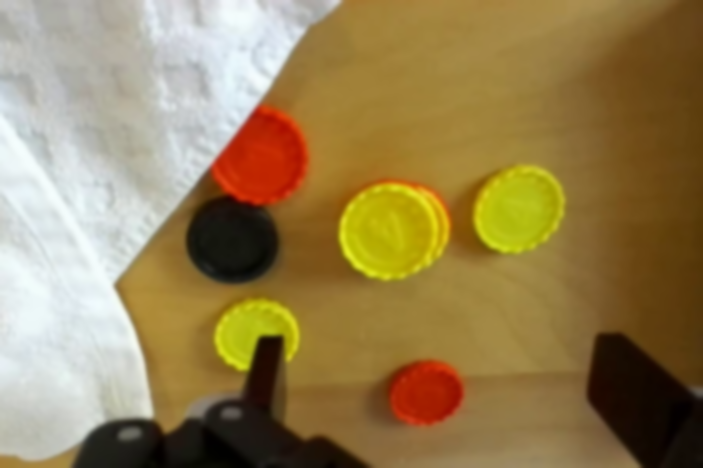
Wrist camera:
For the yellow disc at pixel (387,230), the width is 3.2cm.
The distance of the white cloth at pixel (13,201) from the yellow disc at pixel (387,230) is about 11.7cm.
